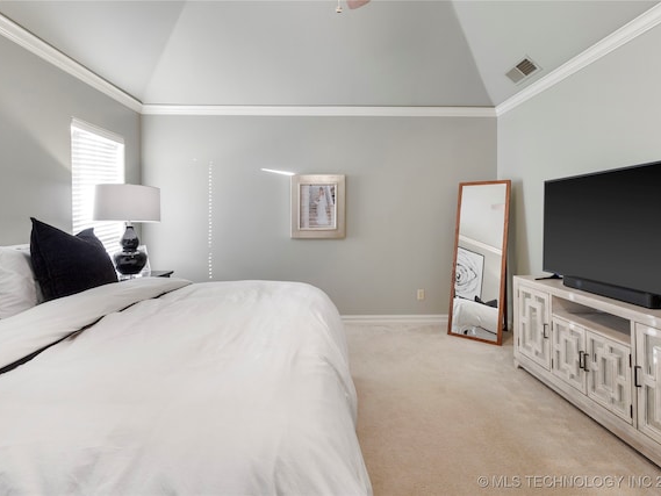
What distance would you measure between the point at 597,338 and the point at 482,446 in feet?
2.97

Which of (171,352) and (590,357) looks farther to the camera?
(590,357)

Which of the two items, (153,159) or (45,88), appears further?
(153,159)

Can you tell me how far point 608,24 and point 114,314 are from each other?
3.47m

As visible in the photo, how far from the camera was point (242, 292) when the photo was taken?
7.24ft

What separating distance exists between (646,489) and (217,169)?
4.10 m

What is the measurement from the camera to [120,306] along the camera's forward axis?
5.63 ft

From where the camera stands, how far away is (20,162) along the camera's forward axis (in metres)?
2.38

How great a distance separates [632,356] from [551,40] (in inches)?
94.3

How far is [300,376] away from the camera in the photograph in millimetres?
1078

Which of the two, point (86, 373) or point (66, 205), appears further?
point (66, 205)

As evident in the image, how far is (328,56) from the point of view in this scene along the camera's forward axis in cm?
364

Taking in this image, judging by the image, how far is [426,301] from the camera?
4.27 m

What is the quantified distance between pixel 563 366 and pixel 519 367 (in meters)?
0.60

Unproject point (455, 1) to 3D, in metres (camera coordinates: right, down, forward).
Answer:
(1.08, -2.13, 3.25)

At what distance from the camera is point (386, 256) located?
424cm

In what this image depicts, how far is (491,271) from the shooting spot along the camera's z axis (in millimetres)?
3770

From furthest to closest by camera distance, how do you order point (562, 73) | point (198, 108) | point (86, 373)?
1. point (198, 108)
2. point (562, 73)
3. point (86, 373)

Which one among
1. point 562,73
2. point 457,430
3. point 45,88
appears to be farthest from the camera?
point 562,73

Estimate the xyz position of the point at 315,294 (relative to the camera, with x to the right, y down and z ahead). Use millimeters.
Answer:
(-95, 282, 2252)

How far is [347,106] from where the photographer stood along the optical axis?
13.5 feet

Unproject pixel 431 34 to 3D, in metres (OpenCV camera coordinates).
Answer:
(0.94, -1.99, 3.48)

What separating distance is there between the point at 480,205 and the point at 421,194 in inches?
25.2
